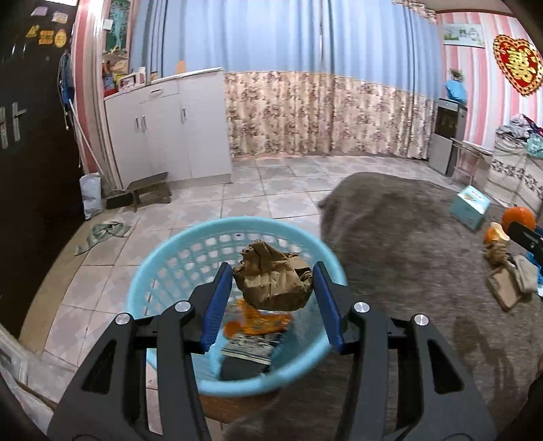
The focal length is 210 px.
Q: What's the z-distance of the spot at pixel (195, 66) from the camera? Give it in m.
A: 1.49 metres
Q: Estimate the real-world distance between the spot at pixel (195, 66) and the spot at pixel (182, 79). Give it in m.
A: 0.54 metres
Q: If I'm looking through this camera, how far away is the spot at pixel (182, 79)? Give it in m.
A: 1.16 metres
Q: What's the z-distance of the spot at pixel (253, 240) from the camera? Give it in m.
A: 0.33 metres
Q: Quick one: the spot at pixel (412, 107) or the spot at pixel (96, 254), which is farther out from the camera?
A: the spot at pixel (412, 107)
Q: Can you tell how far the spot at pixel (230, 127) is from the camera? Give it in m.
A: 2.01 metres
